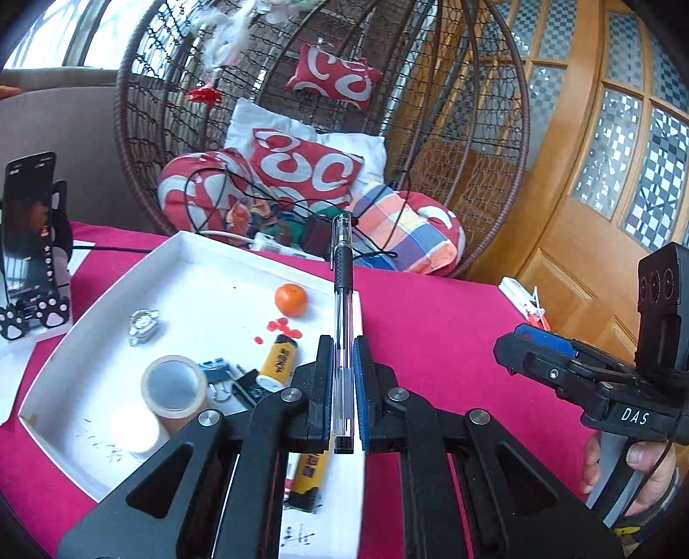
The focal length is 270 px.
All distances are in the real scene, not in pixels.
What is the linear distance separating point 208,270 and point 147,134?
34.5cm

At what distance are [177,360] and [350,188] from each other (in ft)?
2.553

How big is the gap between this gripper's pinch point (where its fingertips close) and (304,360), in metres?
0.150

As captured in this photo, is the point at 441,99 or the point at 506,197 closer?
the point at 506,197

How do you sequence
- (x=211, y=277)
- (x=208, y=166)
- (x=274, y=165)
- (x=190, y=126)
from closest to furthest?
(x=211, y=277) → (x=208, y=166) → (x=190, y=126) → (x=274, y=165)

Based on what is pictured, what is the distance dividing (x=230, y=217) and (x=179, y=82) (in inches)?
16.78

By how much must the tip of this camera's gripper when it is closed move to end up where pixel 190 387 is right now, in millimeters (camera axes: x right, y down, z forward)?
(-106, 40, 24)

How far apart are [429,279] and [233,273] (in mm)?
393

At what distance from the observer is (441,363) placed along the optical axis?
13.32 inches

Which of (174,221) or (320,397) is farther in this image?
(174,221)

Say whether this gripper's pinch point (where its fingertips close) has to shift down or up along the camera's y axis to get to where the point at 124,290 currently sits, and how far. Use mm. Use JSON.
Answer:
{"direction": "up", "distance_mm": 26}

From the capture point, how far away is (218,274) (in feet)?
1.056

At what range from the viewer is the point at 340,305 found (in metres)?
0.137

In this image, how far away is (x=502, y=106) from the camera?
56.8cm

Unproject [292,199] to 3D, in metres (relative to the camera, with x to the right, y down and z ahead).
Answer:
(-0.141, -0.238, 0.741)

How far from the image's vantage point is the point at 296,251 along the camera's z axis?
1.474ft

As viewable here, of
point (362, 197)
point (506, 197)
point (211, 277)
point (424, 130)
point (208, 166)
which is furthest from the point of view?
point (424, 130)

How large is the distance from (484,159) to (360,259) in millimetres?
535

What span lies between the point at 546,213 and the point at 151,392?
90.2cm

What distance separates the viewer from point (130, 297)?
21.4cm

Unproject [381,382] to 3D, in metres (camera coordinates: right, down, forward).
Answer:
(0.015, 0.036, 0.089)

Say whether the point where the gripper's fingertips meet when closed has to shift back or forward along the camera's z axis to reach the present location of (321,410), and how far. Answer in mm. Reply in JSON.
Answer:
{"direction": "back", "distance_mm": 55}

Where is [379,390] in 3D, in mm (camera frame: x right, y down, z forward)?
(13, 37, 84)

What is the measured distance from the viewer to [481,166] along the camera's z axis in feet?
2.247

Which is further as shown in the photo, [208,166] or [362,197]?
[362,197]

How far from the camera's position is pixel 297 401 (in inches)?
3.03

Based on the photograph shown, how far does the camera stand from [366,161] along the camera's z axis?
861mm
